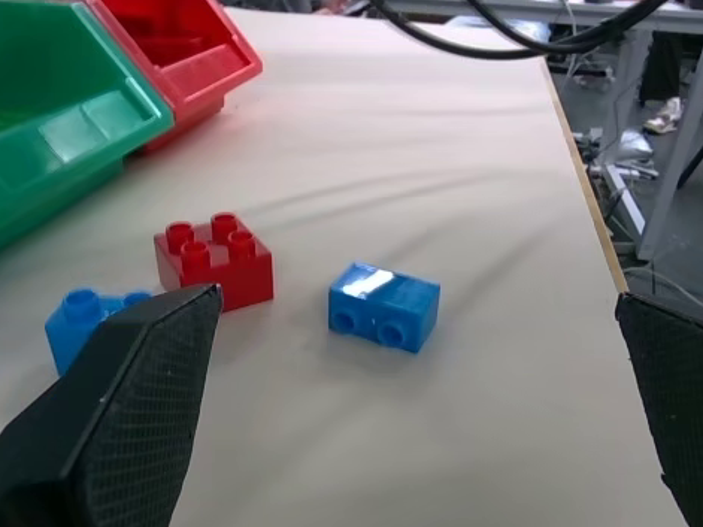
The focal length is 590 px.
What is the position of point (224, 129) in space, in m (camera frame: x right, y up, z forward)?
(-0.078, 0.084, 0.370)

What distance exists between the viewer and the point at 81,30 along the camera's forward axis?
0.28 meters

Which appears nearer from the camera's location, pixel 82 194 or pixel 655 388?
pixel 655 388

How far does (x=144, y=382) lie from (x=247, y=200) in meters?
0.21

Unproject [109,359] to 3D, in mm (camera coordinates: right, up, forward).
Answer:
(-28, -11, 70)

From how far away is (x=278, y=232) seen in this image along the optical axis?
25.1cm

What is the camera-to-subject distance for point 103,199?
0.28 m

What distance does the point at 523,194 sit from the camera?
11.40 inches

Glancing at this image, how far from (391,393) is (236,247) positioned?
71 millimetres

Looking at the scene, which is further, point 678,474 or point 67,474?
point 678,474

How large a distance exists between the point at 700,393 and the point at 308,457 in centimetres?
9.9

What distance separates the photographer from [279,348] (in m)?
0.19

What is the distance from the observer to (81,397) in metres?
0.06

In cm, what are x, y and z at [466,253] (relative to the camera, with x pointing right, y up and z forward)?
(4.7, 0.4, 23.9)

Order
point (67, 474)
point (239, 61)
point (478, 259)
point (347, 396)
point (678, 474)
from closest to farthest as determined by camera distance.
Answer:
1. point (67, 474)
2. point (678, 474)
3. point (347, 396)
4. point (478, 259)
5. point (239, 61)

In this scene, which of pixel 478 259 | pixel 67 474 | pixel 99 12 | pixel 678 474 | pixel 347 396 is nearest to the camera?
pixel 67 474

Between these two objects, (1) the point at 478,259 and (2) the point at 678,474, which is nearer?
(2) the point at 678,474

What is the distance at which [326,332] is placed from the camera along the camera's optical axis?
195mm

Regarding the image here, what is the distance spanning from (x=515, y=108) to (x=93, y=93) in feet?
0.91

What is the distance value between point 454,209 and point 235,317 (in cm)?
12.1

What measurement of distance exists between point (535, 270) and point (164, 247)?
0.451 ft

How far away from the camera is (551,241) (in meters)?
0.25

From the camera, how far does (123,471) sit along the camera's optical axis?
0.213ft
